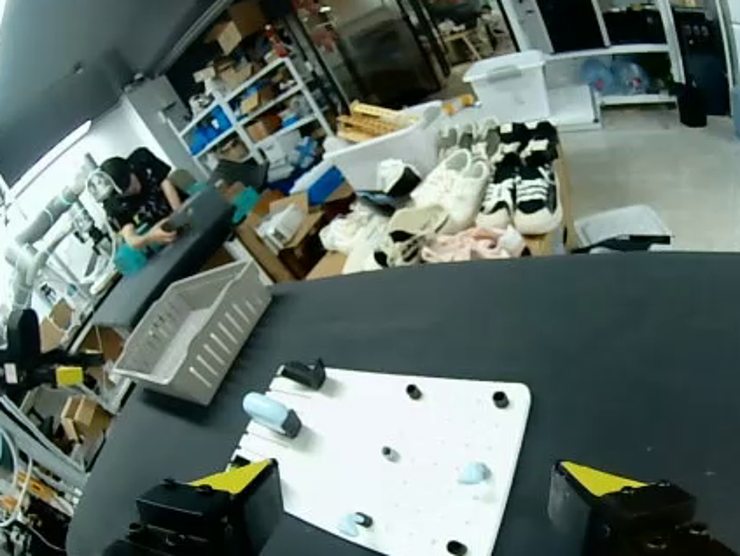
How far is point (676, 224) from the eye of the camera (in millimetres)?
1234

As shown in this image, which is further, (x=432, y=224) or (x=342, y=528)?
(x=432, y=224)

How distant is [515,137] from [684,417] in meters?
1.055

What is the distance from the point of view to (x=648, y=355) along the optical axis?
232 millimetres

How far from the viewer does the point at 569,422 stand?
231mm

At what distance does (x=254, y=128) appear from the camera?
382.0 centimetres

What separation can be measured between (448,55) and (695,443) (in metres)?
4.959

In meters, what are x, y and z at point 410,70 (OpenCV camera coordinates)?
(0.372, -2.353, 3.676)

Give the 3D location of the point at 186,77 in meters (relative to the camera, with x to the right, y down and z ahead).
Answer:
(-2.559, -2.798, 4.071)

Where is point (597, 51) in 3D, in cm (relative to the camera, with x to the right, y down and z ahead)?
(154.2, -174.4, 194.2)

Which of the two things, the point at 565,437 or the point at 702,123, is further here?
the point at 702,123

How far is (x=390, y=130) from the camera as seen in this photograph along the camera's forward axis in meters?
1.311

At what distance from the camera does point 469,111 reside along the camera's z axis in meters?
1.437

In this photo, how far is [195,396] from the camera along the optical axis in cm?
46.8

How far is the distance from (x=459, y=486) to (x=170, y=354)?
68.7 centimetres

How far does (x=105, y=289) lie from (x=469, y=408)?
3322mm

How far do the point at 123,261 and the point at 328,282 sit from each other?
190.6 cm

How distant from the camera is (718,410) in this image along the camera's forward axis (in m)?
0.165

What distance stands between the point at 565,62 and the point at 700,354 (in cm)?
300.5

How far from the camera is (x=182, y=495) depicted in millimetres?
66

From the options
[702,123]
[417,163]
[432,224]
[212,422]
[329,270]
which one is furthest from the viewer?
[702,123]

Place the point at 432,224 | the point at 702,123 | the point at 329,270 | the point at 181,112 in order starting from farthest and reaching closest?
the point at 181,112 > the point at 702,123 > the point at 329,270 > the point at 432,224

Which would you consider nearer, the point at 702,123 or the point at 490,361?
the point at 490,361
